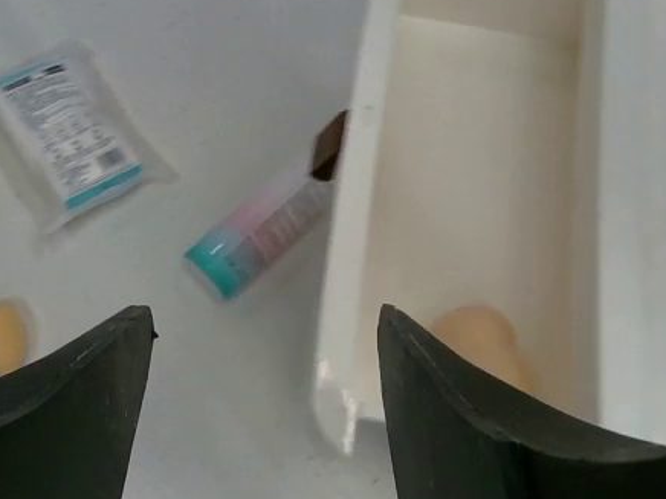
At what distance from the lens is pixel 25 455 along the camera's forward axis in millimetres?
77

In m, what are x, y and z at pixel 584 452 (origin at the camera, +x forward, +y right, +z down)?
(0.065, 0.027, 0.022)

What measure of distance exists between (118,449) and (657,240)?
203 mm

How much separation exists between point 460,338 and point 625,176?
0.291 ft

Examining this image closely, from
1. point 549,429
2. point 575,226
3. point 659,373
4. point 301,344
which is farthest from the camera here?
point 301,344

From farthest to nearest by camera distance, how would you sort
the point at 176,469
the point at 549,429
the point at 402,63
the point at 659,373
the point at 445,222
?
the point at 176,469, the point at 402,63, the point at 445,222, the point at 659,373, the point at 549,429

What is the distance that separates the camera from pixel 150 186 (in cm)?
46.6

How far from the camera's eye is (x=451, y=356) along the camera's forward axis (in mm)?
111

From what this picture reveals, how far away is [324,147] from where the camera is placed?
0.279 metres

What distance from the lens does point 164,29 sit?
1.689ft

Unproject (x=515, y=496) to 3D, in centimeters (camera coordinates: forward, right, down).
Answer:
(6.3, 1.9, 2.6)

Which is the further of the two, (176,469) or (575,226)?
(176,469)

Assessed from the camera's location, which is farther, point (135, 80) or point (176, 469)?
point (135, 80)

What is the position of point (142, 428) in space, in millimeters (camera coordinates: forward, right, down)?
(407, -133, 125)

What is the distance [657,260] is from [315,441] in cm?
26.7

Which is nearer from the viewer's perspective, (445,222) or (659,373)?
(659,373)

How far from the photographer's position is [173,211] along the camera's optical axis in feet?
1.514

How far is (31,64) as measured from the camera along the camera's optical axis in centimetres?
46.1

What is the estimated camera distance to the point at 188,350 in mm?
428

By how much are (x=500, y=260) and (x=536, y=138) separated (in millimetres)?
76

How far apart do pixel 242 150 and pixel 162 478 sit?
0.257 metres

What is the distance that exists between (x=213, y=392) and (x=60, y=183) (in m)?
0.184

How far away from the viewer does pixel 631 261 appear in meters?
0.217
